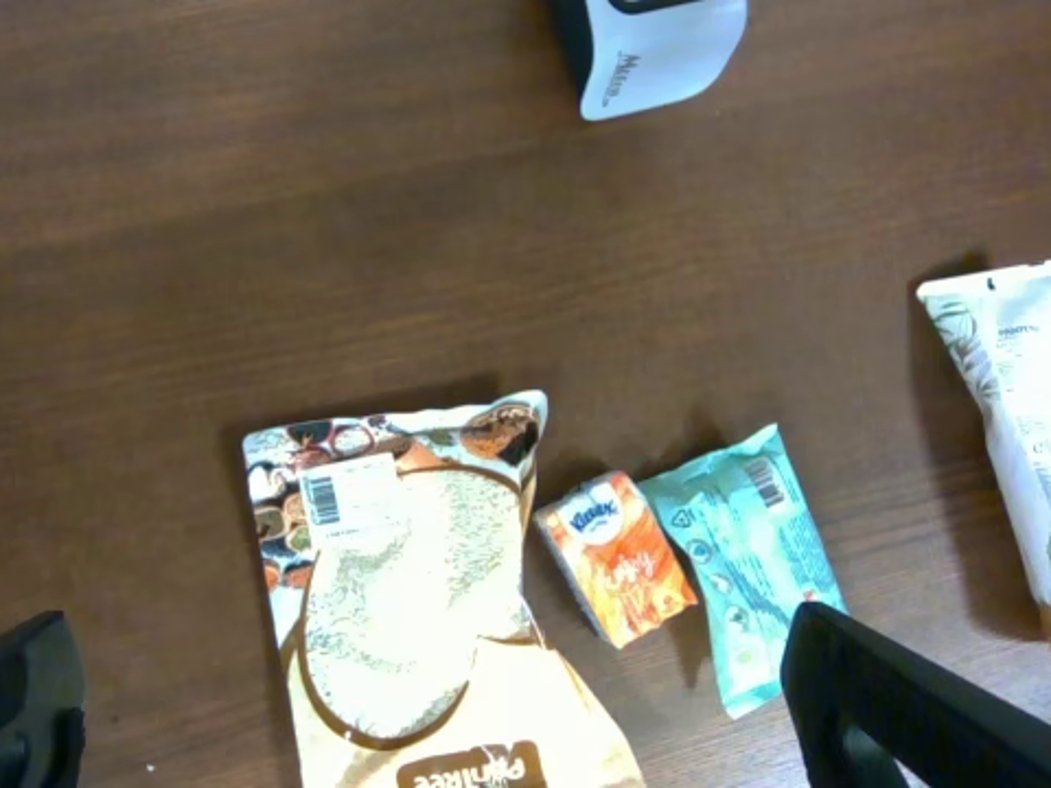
How wide is the printed white label at (351, 489) from the gripper's point of view in centimetres? Number only. 4.8
